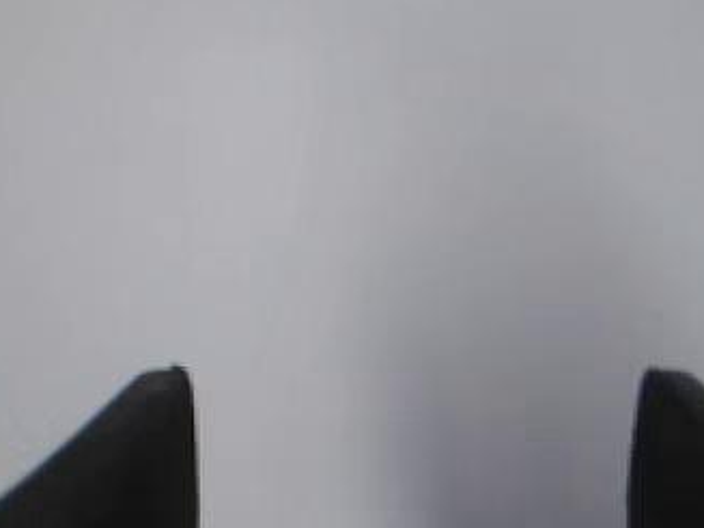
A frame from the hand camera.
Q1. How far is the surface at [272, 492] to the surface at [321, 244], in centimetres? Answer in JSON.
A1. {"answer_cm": 8.4}

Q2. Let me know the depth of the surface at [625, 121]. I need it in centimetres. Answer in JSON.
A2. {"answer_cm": 36.8}

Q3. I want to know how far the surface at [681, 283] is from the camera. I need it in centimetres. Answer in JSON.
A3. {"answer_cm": 36.2}

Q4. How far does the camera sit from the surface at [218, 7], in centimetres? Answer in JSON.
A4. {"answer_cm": 38.1}

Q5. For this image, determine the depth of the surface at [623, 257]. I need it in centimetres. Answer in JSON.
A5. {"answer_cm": 36.4}

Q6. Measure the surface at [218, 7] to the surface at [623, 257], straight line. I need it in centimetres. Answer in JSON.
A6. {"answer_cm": 17.0}

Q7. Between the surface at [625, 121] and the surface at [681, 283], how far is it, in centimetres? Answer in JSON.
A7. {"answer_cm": 5.9}

